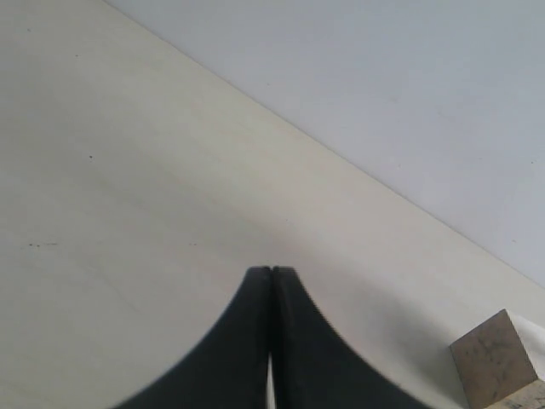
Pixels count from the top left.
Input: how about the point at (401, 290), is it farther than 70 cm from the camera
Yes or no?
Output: No.
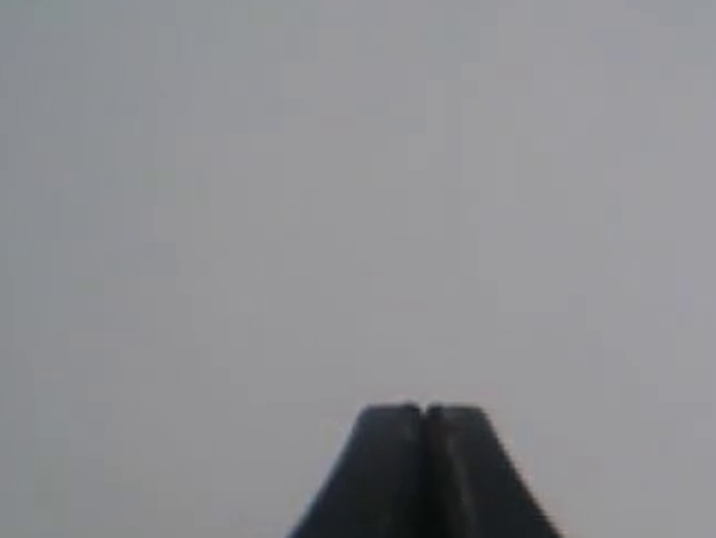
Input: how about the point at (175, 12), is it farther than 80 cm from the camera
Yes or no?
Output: No.
